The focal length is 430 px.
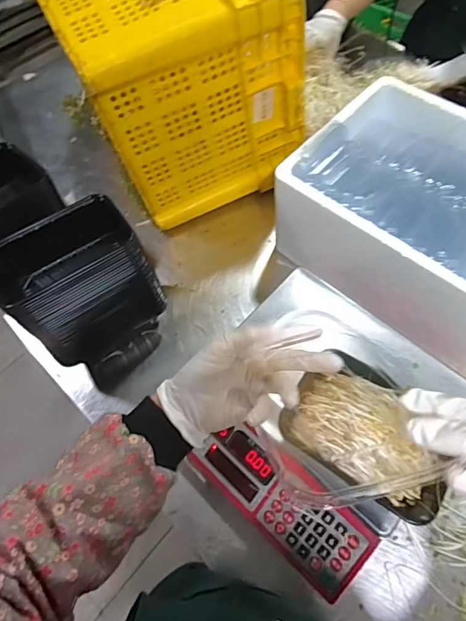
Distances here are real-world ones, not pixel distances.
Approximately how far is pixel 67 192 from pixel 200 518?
64.5 centimetres

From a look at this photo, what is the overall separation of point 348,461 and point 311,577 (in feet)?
0.563

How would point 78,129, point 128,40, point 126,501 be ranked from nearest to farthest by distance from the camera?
point 126,501 → point 128,40 → point 78,129

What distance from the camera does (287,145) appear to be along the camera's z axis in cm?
77.0

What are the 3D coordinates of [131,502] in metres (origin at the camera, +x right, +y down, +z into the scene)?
(-0.082, 0.154, 0.376)

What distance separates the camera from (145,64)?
0.530m

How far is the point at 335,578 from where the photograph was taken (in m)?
0.529

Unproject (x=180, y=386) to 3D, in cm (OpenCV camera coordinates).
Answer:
(-4.4, 6.3, 38.2)

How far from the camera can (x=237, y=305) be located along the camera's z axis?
75.0 centimetres

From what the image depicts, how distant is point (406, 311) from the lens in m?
0.632

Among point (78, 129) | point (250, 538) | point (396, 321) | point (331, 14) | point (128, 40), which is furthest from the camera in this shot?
point (78, 129)

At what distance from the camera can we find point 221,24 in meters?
0.525

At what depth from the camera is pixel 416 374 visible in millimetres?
568

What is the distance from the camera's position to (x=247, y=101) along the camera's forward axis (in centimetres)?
66.5

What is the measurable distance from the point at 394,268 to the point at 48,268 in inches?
19.77

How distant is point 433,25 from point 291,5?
0.624 meters

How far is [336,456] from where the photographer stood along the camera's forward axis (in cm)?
47.1

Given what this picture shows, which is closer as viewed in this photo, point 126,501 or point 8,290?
point 126,501

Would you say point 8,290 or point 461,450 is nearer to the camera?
point 461,450

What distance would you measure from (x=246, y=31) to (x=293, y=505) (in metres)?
0.619

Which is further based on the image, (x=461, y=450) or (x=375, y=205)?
(x=375, y=205)

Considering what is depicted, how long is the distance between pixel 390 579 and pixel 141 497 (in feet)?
1.220

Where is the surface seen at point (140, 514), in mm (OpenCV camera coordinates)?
(-76, 168, 384)
